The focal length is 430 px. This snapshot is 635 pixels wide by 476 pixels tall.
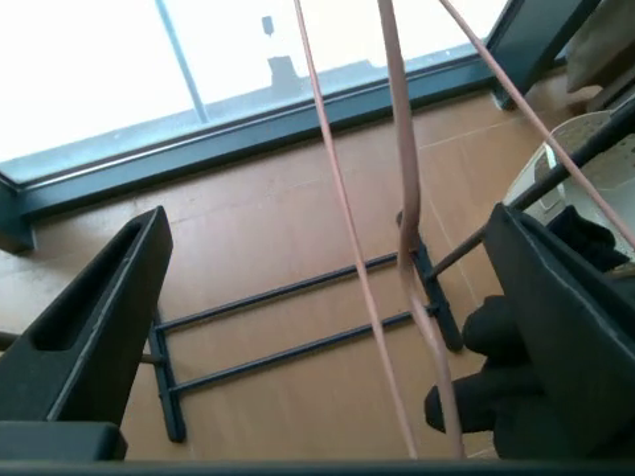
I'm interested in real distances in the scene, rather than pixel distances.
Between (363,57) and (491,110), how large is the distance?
1.504 feet

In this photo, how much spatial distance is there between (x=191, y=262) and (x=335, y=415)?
1.843 feet

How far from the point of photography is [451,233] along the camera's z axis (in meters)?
1.261

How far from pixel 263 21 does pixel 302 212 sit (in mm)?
506

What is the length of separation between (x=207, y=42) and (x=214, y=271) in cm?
58.7

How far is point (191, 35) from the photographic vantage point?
0.979 meters

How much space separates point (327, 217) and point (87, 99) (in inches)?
27.32

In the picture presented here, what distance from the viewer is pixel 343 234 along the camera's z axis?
48.93 inches

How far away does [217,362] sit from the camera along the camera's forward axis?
1117mm

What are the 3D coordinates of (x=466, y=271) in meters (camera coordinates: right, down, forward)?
(0.414, 0.094, 1.222)

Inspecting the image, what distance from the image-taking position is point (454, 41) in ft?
4.414

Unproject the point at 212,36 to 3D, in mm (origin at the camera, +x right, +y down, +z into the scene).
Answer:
(-248, -476, 1007)

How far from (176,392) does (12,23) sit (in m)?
0.876

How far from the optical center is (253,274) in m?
1.195

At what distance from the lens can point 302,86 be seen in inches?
51.14

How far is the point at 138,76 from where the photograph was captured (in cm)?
103.3

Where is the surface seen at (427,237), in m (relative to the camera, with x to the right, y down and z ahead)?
(0.315, -0.002, 1.250)

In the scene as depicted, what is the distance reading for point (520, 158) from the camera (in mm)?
1354
